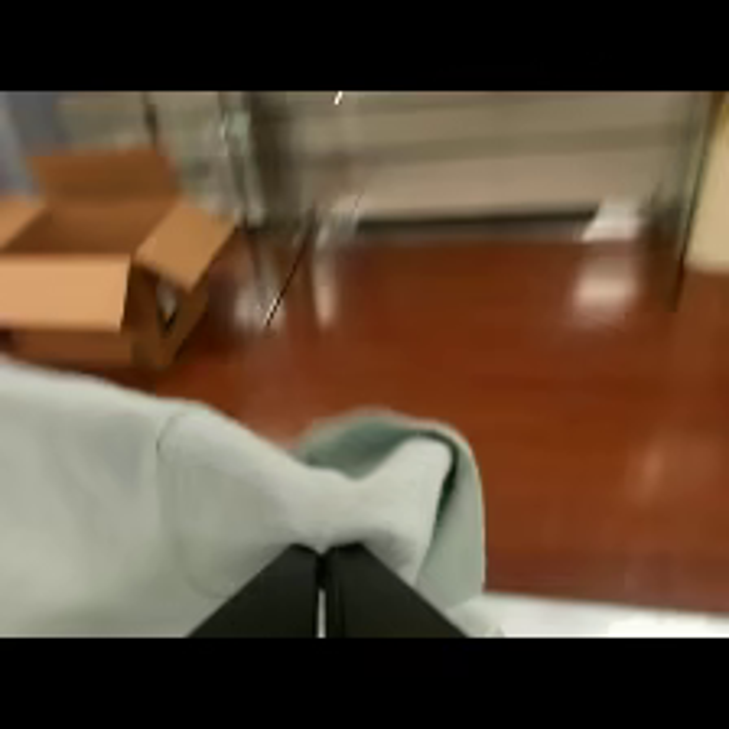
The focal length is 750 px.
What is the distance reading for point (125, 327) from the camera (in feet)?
7.785

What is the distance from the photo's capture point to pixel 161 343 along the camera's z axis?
2.384 m

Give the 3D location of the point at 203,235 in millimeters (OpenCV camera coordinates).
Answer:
(-394, -591, 2596)

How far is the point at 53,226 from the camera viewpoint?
2824mm

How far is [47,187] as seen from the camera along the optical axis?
114.40 inches

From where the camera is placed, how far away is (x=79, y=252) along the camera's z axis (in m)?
2.804

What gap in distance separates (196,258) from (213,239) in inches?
5.03

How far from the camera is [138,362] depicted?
2408 millimetres

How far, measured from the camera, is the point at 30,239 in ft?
9.042

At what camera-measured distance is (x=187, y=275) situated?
2.431 m

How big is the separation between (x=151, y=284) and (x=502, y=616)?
197.3 cm

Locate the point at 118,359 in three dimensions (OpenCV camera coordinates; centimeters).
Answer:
(-65.2, -15.1, 246.0)

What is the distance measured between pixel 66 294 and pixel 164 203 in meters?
0.574

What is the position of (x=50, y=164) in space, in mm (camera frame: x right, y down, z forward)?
(-1011, -918, 2843)

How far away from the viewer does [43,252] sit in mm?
2783

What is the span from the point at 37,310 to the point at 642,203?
1.902m
